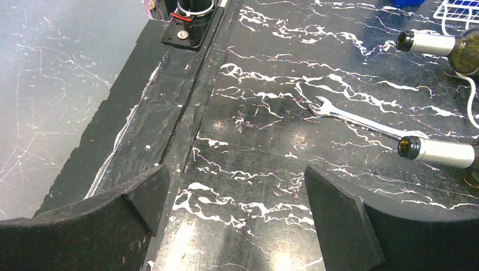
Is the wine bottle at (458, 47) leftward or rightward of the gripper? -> right
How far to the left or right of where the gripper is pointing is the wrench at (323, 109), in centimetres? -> right 13 centimetres
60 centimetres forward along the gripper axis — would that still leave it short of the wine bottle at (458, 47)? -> nope
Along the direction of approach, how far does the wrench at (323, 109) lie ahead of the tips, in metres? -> about 0.18 metres
